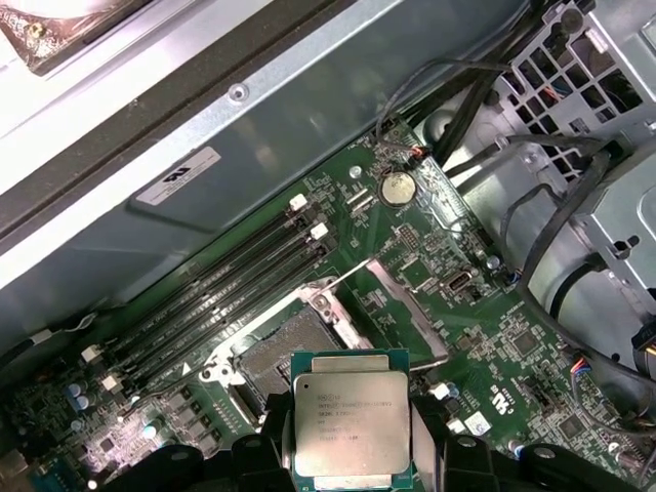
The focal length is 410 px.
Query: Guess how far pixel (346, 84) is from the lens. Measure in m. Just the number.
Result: 0.159
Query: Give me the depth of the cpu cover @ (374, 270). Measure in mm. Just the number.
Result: 248
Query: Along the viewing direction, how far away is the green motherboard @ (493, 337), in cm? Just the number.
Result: 24.8
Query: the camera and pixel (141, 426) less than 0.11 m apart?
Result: no
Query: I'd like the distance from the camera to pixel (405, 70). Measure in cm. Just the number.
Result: 19.7
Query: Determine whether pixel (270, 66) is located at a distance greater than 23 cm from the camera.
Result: no
